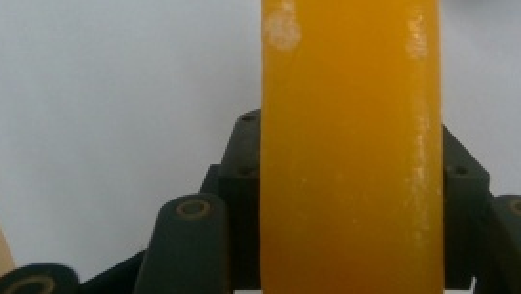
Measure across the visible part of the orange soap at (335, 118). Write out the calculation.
Real size ≈ 3.0 cm
Edges: (264, 118), (439, 118)
Size in pixels = 439 - 264 = 175 px
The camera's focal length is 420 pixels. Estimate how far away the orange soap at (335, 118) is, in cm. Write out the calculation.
Distance = focal length * real size / size in pixels = 420 * 3.0 / 175 = 7.2 cm
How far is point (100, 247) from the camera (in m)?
0.20
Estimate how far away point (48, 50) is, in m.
0.22
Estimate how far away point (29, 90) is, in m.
0.21
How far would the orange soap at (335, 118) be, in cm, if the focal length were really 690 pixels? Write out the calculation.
Distance = focal length * real size / size in pixels = 690 * 3.0 / 175 = 11.8 cm
